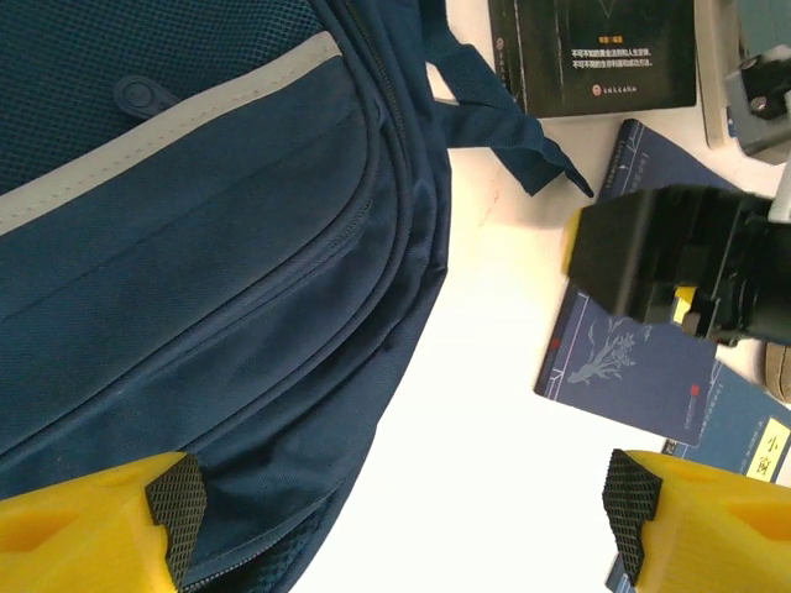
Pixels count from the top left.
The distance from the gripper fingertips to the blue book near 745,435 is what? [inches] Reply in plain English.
That's about 16.0 inches.

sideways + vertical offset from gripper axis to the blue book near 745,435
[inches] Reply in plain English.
Shift 10.8 inches right and 7.6 inches down.

